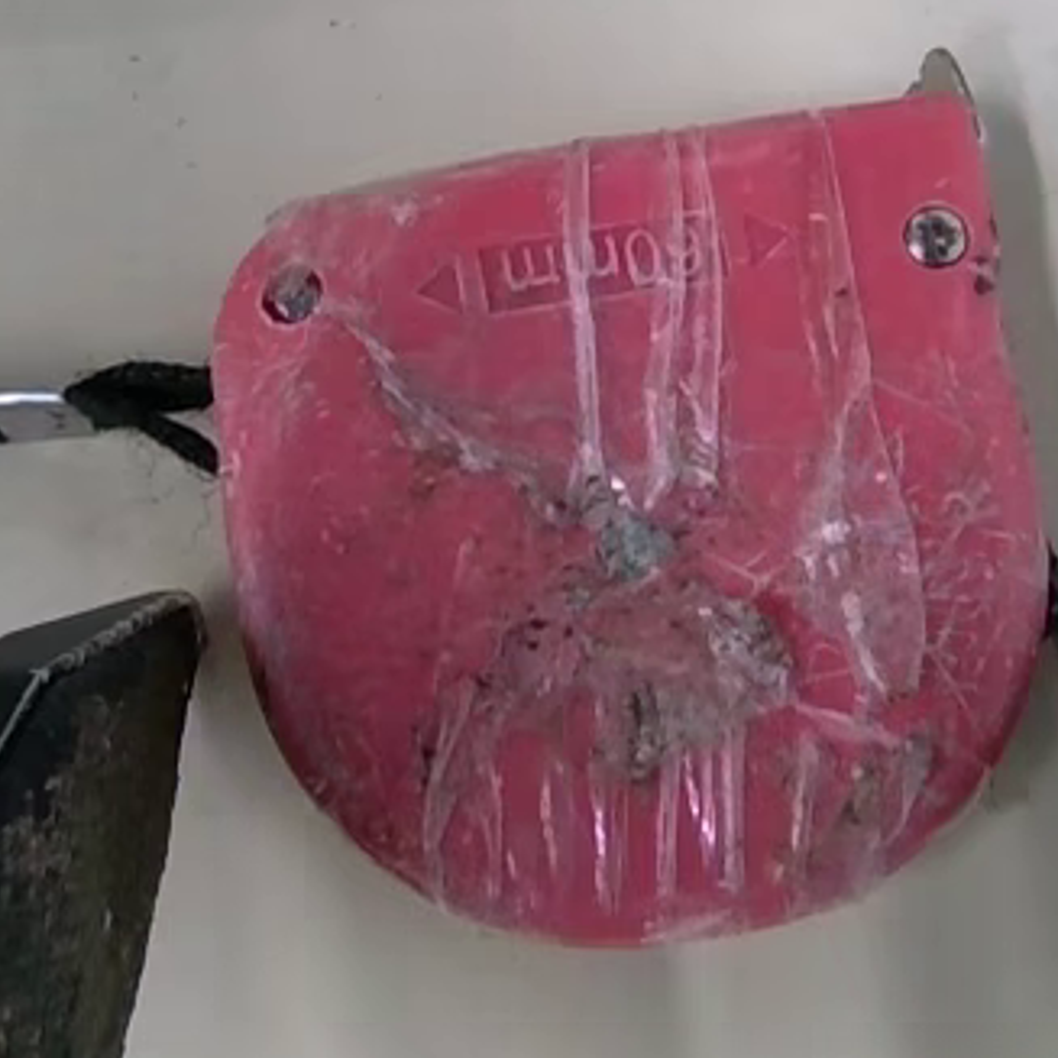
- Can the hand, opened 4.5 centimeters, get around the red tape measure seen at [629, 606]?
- no
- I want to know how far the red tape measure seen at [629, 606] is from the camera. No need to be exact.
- 9 centimeters
